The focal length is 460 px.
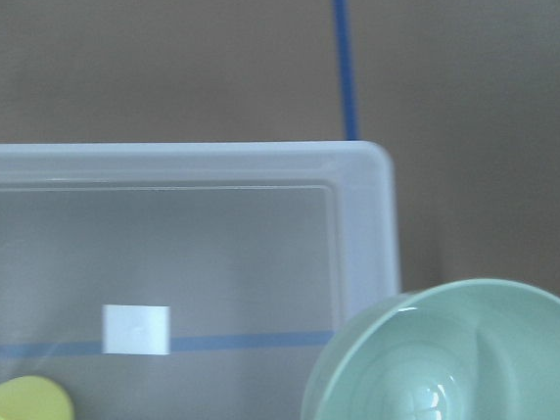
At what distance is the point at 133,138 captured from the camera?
0.33 meters

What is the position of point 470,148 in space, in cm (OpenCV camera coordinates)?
(14.1, -4.6, 33.9)

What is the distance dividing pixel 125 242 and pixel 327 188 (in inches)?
5.93

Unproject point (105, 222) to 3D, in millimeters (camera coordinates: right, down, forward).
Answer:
(-126, 9, 326)

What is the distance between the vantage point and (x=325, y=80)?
33.5cm

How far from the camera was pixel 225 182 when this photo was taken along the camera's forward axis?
328 mm

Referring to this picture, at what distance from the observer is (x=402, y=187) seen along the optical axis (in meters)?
0.34

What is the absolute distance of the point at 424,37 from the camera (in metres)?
0.34

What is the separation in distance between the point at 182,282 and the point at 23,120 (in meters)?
0.16

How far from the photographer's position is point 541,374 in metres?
0.20

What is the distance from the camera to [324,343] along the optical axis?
0.33m

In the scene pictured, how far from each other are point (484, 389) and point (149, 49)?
300 mm

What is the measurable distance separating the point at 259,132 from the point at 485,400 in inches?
8.61

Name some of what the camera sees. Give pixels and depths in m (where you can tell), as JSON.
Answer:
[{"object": "yellow cup", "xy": [14, 408]}, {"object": "green bowl", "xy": [449, 375], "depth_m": 0.210}, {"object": "clear box", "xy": [361, 169]}]

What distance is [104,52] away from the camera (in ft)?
1.08
